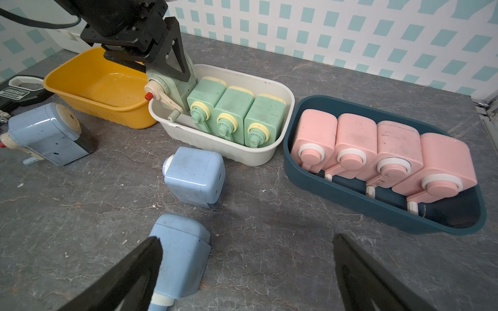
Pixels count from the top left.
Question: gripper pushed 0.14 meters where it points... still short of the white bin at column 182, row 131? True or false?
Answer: true

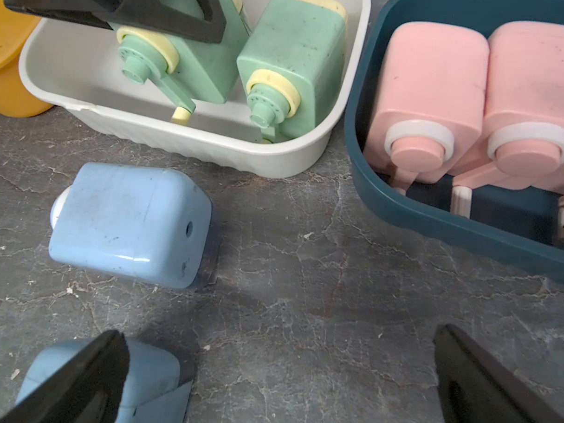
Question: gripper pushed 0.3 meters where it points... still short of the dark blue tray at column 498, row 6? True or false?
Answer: false

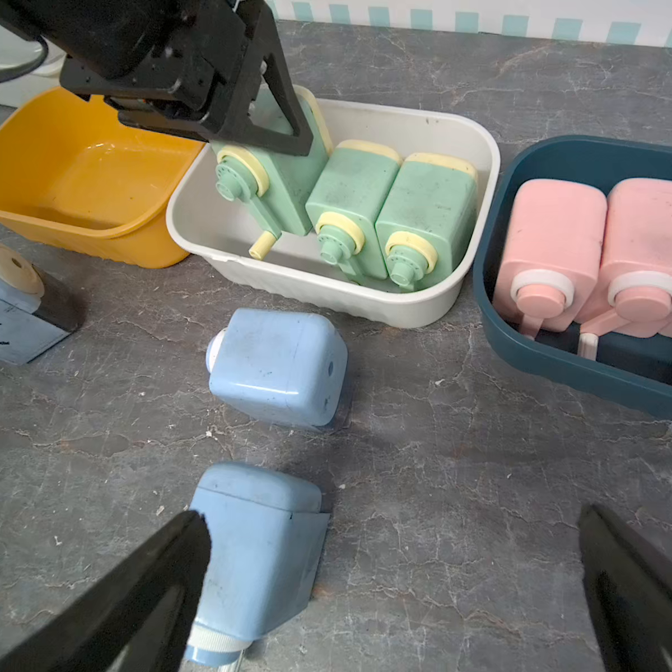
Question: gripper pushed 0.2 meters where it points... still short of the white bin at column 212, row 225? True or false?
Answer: true

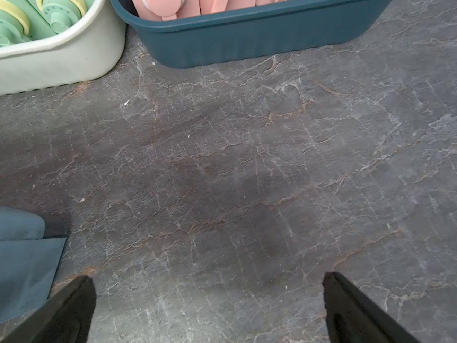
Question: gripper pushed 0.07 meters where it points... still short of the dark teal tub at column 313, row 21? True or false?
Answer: true

